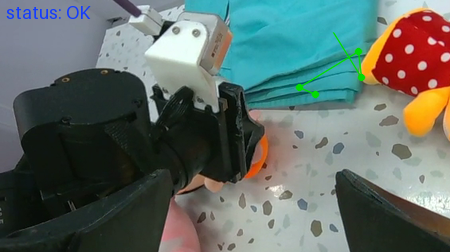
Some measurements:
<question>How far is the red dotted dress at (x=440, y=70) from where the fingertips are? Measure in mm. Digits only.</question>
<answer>227</answer>
